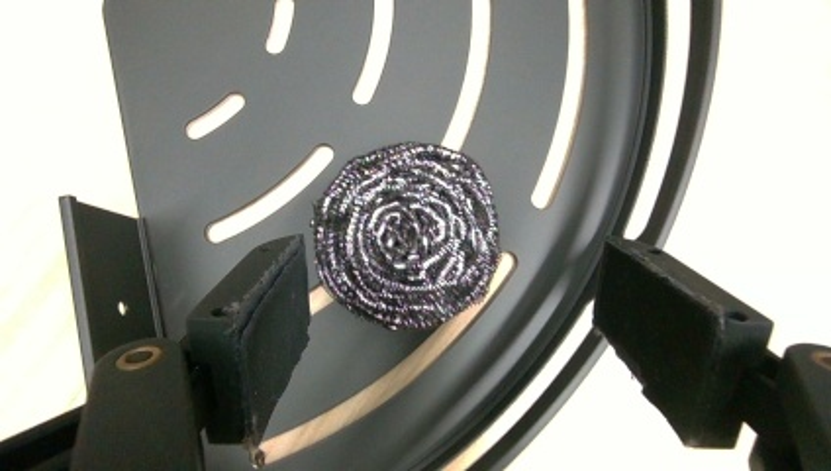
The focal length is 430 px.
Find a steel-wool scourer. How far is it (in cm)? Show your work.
Position in the image: (408, 234)
Opposite edges: (395, 146), (418, 329)
Apparent size = √((418 − 395)² + (329 − 146)²) = 184 px
True size ≈ 5.4 cm
Depth = focal length × true size / apparent size = 430 × 5.4 / 184 = 12.6 cm
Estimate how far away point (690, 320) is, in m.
0.07
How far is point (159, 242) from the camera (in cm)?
15.7
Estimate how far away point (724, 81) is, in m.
0.18
